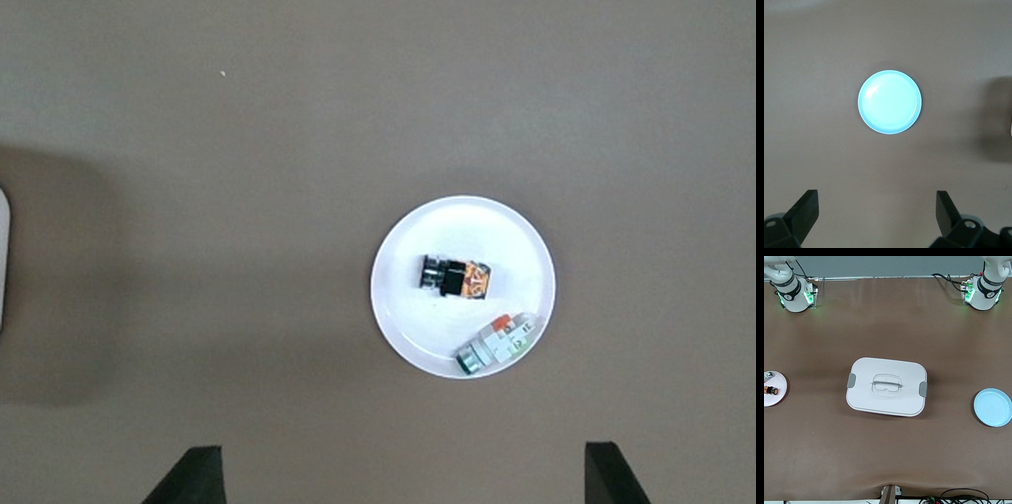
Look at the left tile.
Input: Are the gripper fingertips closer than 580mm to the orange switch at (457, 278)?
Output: yep
